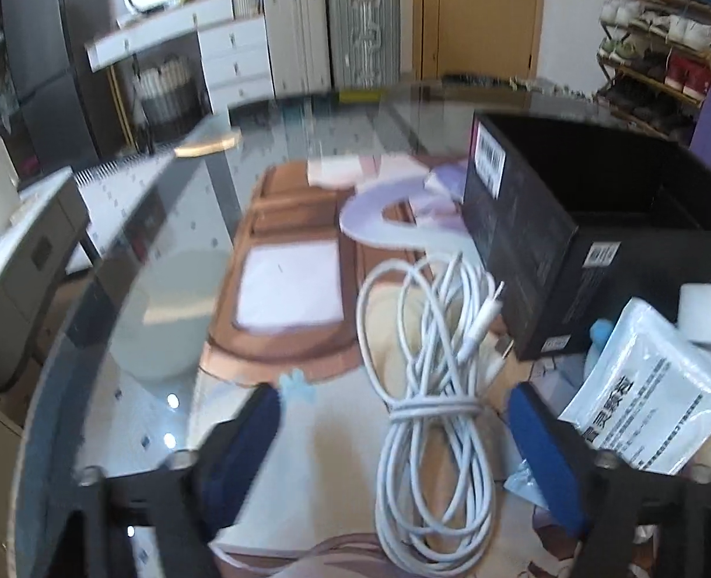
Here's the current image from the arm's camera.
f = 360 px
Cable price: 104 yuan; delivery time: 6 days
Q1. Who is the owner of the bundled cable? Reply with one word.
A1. Unknown

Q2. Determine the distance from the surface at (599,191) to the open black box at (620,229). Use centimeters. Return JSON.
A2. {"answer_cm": 14.8}

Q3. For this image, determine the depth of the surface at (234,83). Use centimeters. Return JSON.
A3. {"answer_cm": 154.1}

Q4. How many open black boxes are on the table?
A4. There is one open black box on the table.

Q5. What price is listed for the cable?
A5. The listed price for the cable is 104 yuan.

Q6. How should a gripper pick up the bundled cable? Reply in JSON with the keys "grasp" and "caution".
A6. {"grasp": "close gently around the tied middle of the bundle", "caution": "avoid pulling on the loose connector ends"}

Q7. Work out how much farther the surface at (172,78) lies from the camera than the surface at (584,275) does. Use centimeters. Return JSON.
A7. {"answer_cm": 136.2}

